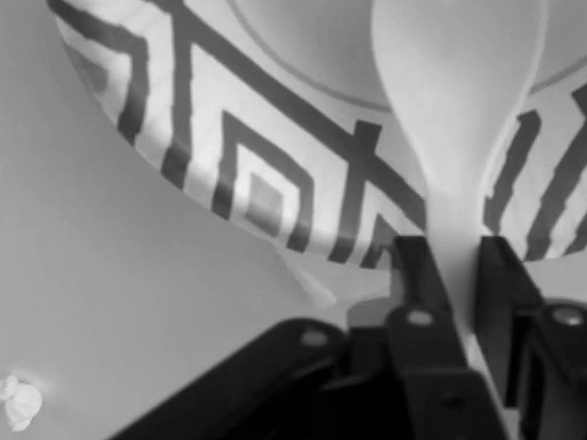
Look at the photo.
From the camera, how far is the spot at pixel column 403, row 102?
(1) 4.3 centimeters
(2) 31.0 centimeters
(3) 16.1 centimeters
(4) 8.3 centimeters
3
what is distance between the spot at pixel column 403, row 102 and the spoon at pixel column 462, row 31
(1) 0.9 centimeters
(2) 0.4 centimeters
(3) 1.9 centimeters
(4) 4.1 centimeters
3
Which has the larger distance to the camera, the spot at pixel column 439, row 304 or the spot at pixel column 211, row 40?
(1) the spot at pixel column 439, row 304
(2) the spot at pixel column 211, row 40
2
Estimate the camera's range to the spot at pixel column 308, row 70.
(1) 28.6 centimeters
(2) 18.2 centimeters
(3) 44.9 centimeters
2
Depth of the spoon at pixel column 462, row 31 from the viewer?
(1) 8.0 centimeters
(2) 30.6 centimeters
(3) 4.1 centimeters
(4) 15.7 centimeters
4
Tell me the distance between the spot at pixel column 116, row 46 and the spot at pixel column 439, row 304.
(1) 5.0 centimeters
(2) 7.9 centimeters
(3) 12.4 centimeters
2
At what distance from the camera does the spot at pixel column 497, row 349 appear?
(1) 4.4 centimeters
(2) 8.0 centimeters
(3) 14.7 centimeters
3
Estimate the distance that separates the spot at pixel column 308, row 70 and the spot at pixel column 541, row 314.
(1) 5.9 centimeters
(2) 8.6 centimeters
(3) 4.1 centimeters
2
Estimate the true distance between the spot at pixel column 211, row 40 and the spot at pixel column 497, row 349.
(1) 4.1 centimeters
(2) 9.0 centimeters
2
